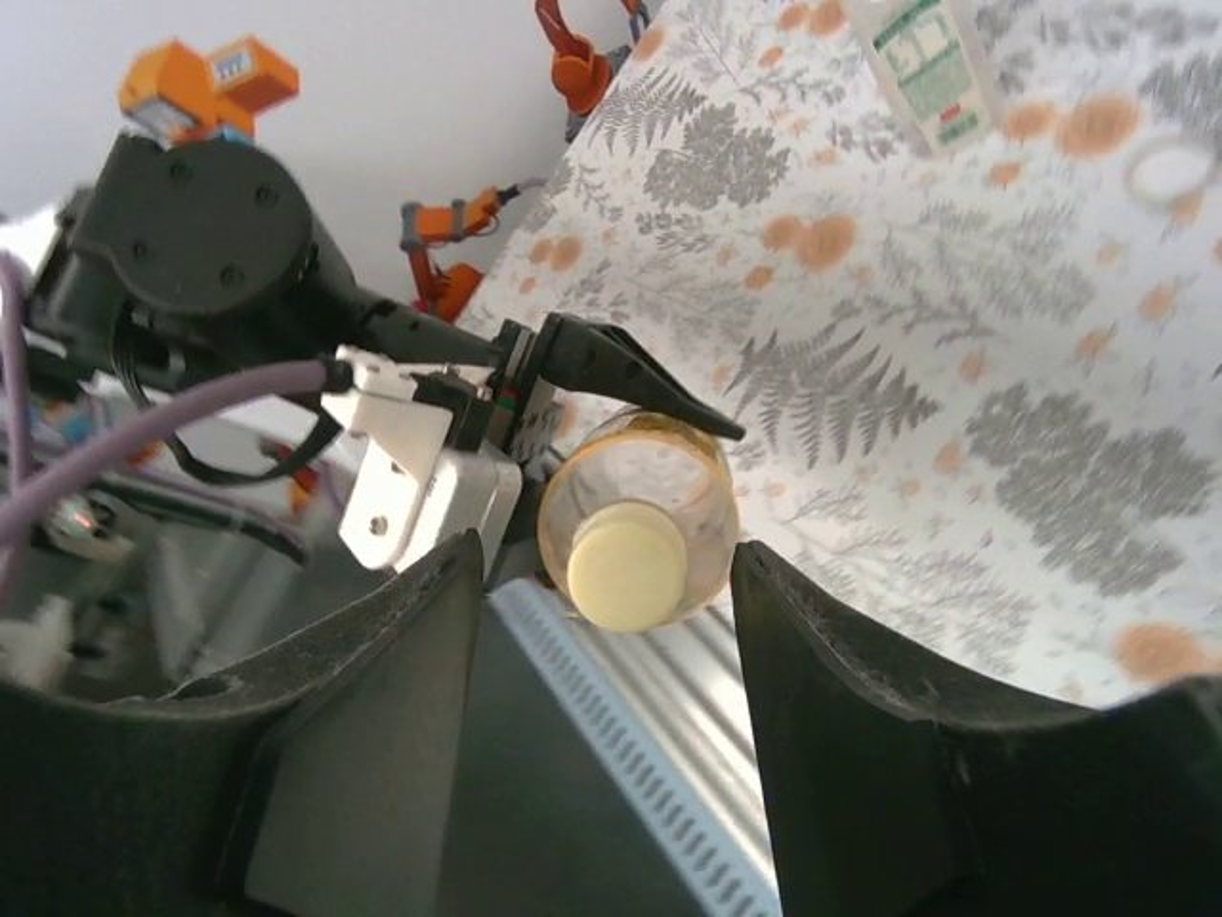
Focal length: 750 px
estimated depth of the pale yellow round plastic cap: 18.6 cm
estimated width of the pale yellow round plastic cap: 2.9 cm
